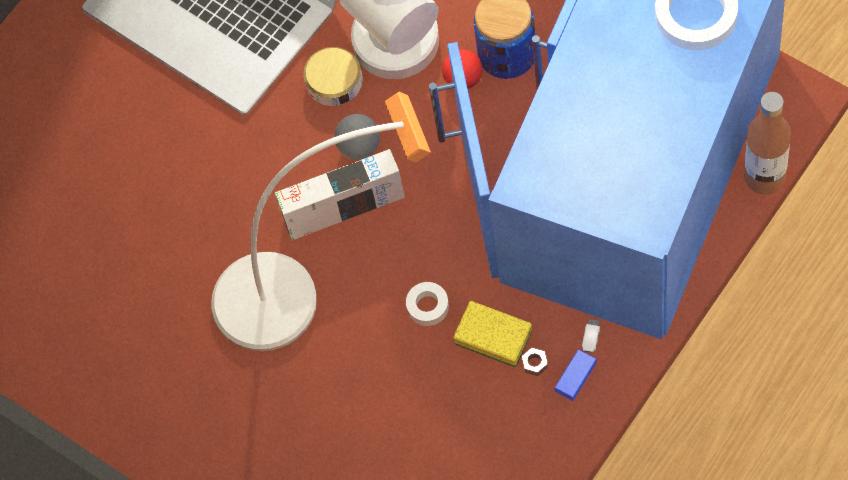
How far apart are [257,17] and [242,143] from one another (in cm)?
20.6

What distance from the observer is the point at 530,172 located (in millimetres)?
3295

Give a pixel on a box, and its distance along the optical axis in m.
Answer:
(340, 194), 3.521 m

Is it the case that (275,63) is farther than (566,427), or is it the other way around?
(275,63)

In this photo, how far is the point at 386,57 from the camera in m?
3.663

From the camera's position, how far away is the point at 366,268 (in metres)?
3.564

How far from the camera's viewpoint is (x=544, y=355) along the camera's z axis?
11.379 feet

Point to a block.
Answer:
[575,375]

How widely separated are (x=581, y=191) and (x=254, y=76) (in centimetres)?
64.6

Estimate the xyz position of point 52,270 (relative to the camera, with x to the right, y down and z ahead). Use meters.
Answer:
(-0.539, 0.044, 3.605)

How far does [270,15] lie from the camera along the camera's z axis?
12.252 feet

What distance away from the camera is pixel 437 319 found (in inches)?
138.11

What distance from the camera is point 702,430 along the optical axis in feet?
14.161

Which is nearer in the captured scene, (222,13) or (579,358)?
(579,358)

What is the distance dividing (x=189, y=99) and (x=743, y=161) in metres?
0.824

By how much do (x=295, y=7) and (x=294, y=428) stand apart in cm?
66.8

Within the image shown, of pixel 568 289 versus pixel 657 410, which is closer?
pixel 568 289

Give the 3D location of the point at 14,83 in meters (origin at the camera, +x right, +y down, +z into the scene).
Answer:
(-0.616, -0.235, 3.738)

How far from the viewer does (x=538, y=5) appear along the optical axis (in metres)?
3.718
